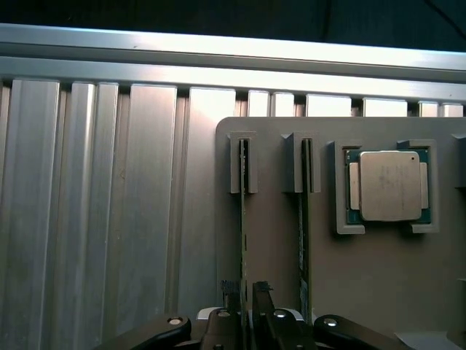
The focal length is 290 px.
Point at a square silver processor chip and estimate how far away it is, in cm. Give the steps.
Position in the image: (389, 173)
Opposite edges: (389, 151), (391, 221)
Apparent size = sqrt((391 - 389)**2 + (221 - 151)**2) = 70 px
True size ~ 4.3 cm
Depth = focal length * true size / apparent size = 290 * 4.3 / 70 = 17.8 cm
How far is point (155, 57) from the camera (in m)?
0.196
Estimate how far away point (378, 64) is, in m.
0.200
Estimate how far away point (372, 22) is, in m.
1.105
